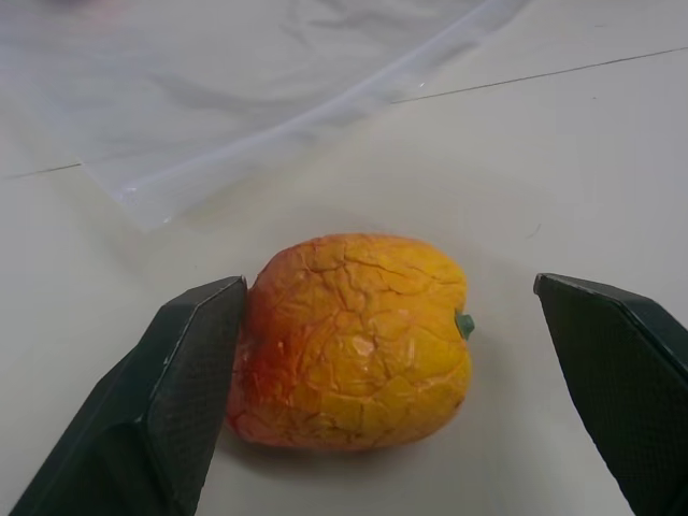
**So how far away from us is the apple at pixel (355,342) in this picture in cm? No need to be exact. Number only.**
8

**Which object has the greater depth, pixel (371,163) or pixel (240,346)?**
pixel (371,163)

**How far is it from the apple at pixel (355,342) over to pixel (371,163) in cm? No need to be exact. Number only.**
9

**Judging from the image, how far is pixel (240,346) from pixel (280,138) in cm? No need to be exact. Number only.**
9

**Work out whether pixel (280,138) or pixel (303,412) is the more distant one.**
pixel (280,138)

